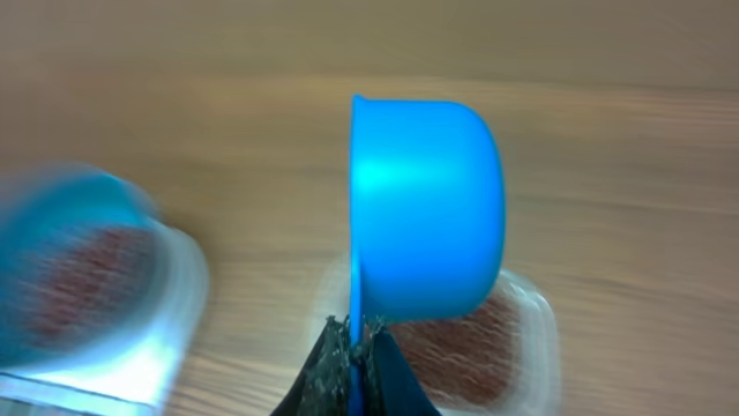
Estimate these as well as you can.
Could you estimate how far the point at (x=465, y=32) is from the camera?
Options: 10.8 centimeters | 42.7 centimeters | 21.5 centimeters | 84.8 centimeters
42.7 centimeters

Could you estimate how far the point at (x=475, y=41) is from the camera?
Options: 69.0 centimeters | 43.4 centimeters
43.4 centimeters

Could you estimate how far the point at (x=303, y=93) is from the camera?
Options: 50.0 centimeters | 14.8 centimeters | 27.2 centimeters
50.0 centimeters

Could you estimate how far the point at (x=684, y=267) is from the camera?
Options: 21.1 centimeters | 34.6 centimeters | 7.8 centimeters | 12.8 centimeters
34.6 centimeters

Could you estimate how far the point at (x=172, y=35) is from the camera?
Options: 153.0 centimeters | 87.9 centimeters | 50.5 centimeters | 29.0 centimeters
50.5 centimeters

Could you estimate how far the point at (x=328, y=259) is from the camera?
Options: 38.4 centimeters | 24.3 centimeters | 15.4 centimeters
38.4 centimeters

